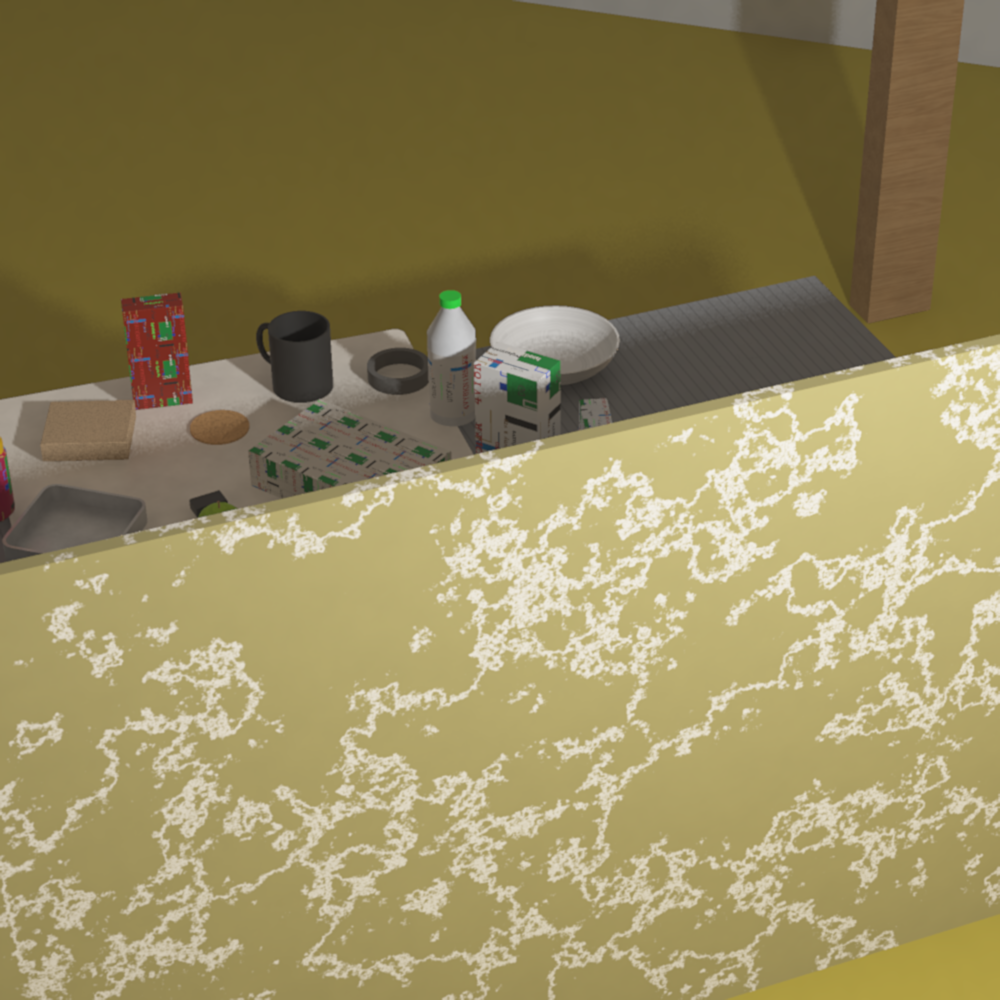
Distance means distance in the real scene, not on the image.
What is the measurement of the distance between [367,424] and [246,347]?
1567 millimetres

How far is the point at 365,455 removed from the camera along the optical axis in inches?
125.85

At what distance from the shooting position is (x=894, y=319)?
4.837m

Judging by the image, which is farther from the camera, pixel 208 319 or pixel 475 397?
pixel 208 319

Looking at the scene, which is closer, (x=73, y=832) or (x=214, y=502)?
(x=73, y=832)

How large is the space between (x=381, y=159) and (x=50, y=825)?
2.990 metres

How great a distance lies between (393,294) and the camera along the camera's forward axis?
494.1 centimetres

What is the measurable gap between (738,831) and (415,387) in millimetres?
805

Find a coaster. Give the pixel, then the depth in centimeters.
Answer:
(219, 427), 335.7 centimeters

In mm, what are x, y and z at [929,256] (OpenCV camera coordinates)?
(876, -497, 4781)

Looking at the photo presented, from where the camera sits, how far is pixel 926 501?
9.625ft

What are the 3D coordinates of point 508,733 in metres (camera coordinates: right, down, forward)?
(0.010, 0.288, 2.887)

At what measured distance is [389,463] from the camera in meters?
3.180

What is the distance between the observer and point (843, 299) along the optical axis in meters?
4.904

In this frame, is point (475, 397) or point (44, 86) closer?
point (475, 397)

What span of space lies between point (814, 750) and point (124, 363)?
209.1 cm

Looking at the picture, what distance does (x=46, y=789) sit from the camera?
266.5 centimetres

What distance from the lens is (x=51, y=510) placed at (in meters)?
3.198
